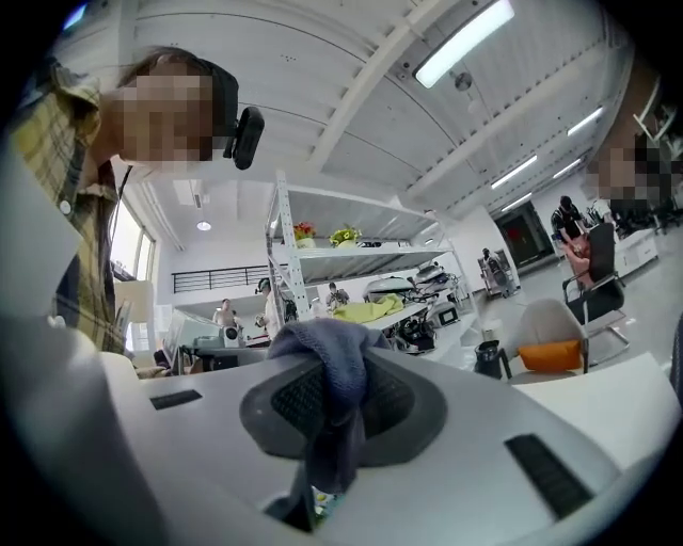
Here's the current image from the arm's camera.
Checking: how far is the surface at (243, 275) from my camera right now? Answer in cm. Around 604 cm
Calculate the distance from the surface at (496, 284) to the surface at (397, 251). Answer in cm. Around 491 cm
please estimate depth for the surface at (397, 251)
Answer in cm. Around 113 cm
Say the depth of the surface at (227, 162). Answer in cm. Around 126 cm
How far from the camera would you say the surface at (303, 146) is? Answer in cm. Around 158 cm
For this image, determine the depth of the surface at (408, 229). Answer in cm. Around 199 cm
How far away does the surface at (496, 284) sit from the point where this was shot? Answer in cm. Around 379 cm
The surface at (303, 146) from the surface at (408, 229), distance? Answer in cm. Around 164 cm
